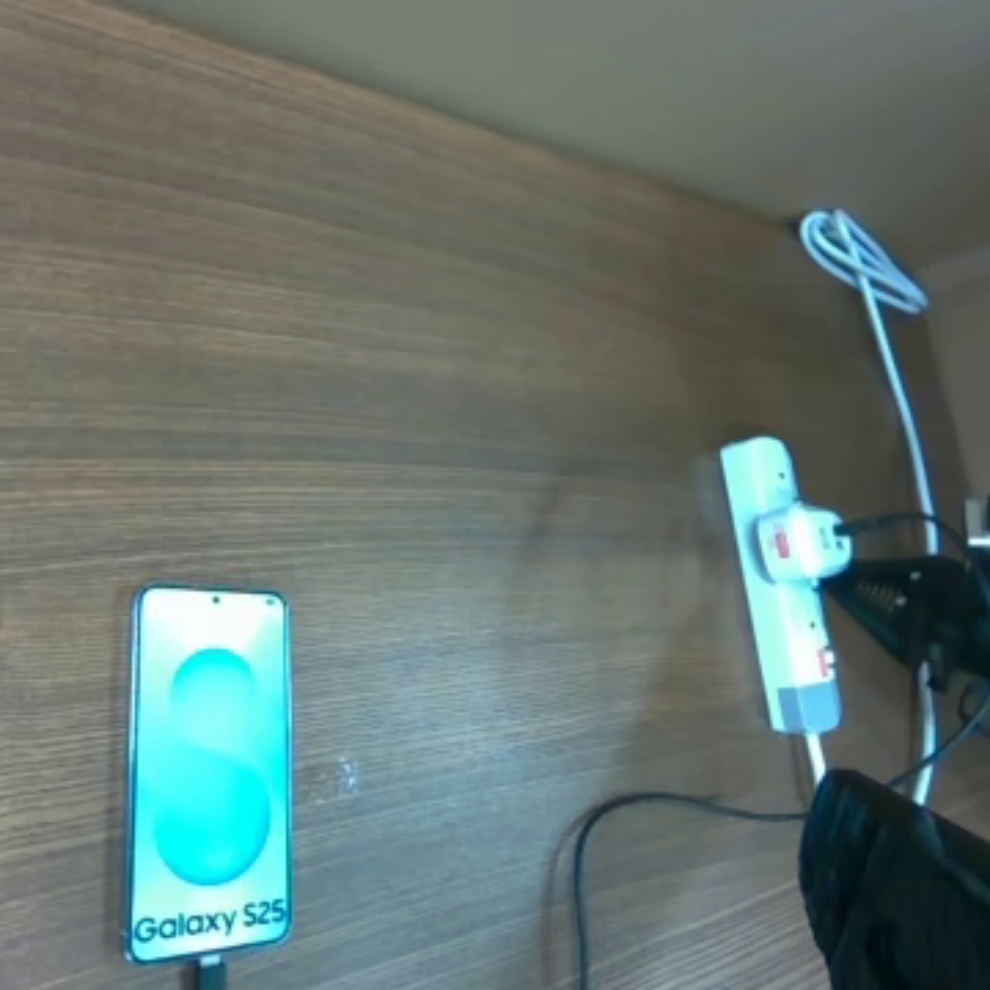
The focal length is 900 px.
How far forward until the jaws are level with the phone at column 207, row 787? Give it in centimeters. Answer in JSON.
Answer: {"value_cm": 20.4}
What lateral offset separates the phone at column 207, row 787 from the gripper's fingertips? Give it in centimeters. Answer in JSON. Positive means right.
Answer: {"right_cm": -7.2}
